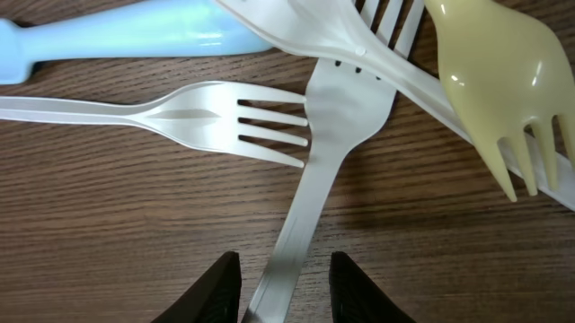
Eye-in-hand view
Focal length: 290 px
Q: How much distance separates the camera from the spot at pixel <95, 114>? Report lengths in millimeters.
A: 121
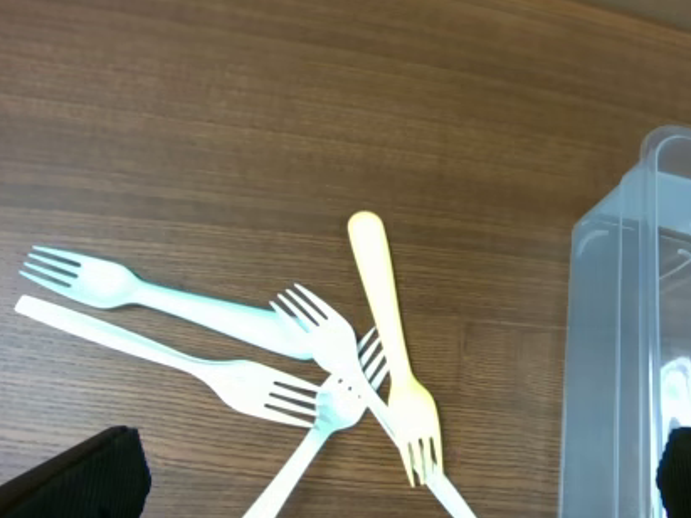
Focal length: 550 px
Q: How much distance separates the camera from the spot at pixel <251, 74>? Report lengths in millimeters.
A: 369
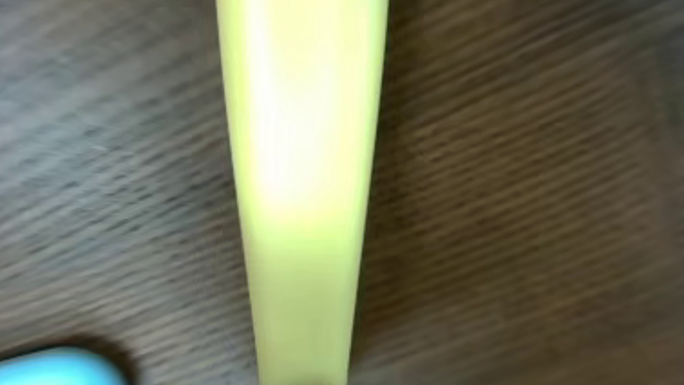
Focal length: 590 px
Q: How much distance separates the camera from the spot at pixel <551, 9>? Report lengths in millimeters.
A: 94
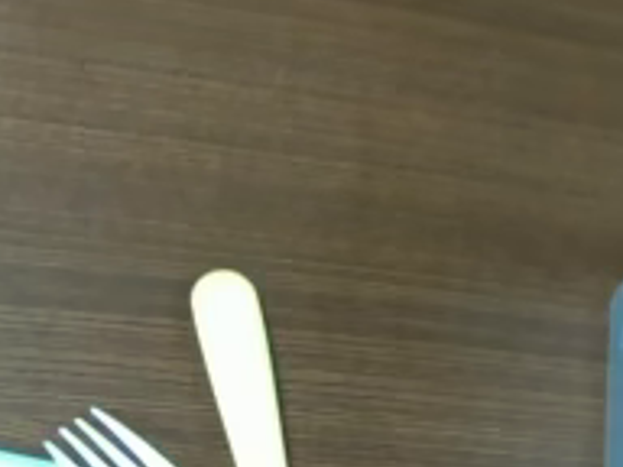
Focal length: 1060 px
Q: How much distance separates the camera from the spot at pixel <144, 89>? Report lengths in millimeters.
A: 380
